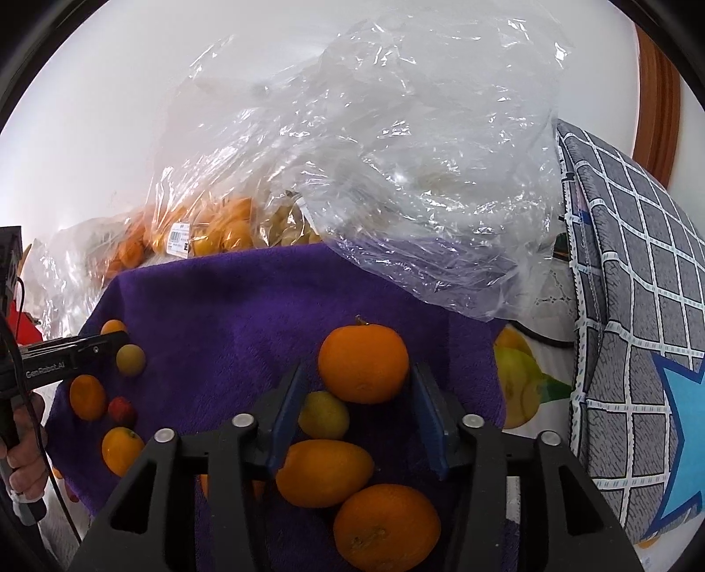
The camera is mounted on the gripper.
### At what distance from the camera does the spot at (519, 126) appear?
0.105 m

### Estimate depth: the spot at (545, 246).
0.119 m

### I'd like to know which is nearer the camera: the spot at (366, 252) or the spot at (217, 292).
The spot at (366, 252)

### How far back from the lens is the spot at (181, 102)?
0.224 m

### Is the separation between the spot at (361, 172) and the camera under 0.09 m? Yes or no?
No

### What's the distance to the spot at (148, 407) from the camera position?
0.139 m

